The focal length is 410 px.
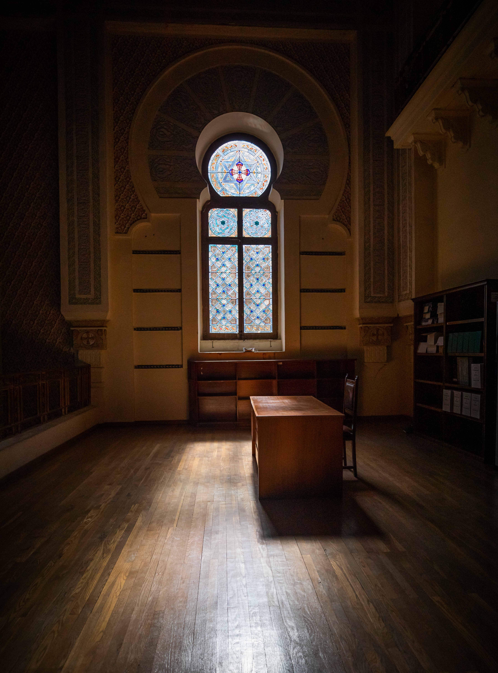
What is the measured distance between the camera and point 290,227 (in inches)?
247

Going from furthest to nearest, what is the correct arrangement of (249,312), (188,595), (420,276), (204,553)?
(249,312), (420,276), (204,553), (188,595)

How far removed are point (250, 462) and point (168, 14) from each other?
20.5ft

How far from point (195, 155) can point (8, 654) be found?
6100 millimetres

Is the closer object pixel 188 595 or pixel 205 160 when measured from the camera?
pixel 188 595

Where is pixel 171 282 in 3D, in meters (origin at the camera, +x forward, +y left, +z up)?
(6.13, 1.15, 0.79)

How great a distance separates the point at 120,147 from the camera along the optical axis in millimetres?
6020

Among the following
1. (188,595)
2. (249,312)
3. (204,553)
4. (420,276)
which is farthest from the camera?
(249,312)

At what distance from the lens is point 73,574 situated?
2068mm

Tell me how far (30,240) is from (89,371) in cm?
203

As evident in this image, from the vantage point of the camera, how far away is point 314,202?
6.28 metres

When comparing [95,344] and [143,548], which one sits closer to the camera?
[143,548]

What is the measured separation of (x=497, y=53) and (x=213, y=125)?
156 inches

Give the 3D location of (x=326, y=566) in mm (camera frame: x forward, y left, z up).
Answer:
(2111, -395, -1175)

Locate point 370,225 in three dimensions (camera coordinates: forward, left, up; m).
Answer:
(6.15, -1.81, 1.65)

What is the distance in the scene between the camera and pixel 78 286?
585 centimetres

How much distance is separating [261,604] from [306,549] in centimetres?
56

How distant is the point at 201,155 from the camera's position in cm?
663

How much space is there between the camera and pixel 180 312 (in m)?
6.12

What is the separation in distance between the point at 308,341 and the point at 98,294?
3144 mm

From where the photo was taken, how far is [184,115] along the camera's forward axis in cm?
616

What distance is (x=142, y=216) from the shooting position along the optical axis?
605 cm

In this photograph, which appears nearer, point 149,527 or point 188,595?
point 188,595
